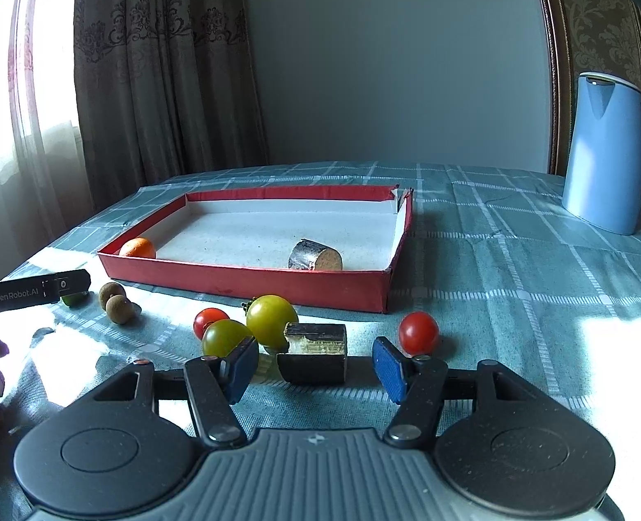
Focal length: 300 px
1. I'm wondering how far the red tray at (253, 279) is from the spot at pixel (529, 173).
62.9 cm.
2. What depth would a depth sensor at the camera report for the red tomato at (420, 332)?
16.9 cm.
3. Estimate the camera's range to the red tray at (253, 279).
22.8 cm.
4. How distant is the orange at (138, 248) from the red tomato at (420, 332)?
28.3 cm.
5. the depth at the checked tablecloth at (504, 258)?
25.5 cm.
